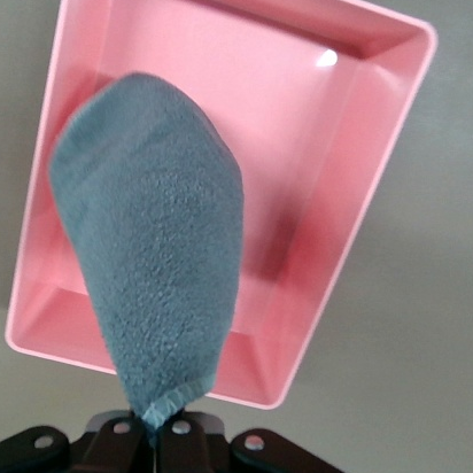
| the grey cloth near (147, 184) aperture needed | 6.4 cm |
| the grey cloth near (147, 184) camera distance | 17.3 cm |
